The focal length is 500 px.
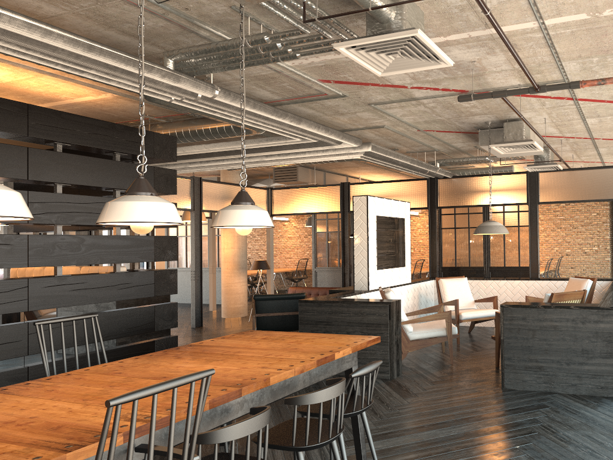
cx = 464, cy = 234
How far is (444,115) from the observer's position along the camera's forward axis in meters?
6.49

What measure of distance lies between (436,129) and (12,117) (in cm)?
461

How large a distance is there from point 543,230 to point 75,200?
10.8m

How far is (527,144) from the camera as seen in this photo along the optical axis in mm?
6527

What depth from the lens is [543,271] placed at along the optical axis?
40.1 ft

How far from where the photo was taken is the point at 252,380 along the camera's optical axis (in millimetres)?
2415

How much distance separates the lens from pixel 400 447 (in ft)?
11.6

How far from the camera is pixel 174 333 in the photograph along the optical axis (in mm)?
8420

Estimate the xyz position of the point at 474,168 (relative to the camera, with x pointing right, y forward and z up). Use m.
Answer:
(0.20, 10.18, 1.36)

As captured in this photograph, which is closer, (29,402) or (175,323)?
(29,402)

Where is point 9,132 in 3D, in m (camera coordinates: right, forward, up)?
(-3.90, 4.27, 0.88)

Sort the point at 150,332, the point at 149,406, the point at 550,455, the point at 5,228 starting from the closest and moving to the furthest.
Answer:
the point at 149,406
the point at 550,455
the point at 150,332
the point at 5,228

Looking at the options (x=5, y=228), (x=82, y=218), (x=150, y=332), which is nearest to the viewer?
(x=82, y=218)

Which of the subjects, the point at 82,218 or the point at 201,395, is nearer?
the point at 201,395

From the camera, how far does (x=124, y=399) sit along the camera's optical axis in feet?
4.52

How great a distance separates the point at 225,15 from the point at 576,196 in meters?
6.47

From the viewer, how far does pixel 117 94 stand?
208 inches

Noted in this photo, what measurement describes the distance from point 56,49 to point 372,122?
3831 millimetres

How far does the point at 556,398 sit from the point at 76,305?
15.2 ft

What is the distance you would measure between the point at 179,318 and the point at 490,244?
6605 millimetres

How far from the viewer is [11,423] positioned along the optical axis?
1.87 metres

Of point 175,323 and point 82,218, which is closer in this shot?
point 82,218

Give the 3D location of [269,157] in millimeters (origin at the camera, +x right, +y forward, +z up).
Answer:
(-2817, 7172, 1111)
